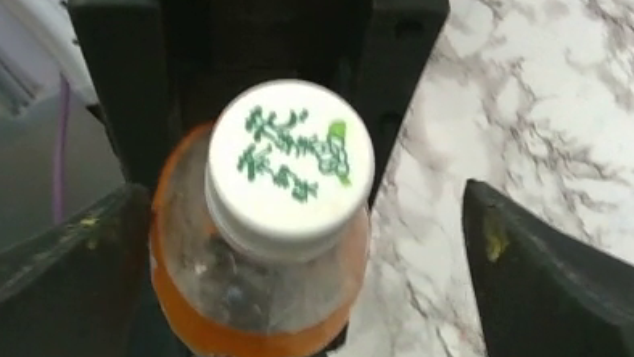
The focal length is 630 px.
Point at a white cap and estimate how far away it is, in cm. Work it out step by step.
Position in the image: (290, 158)
Edges: (290, 81), (290, 261)
Span in pixels = 261 - 81 = 180 px
Physical span ≈ 3.2 cm
Distance from the camera = focal length * physical span / span in pixels = 630 * 3.2 / 180 = 11.2 cm
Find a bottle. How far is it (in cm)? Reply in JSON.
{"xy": [258, 230], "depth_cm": 10.5}
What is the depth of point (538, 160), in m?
0.475
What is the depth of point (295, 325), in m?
0.143
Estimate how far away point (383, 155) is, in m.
0.192
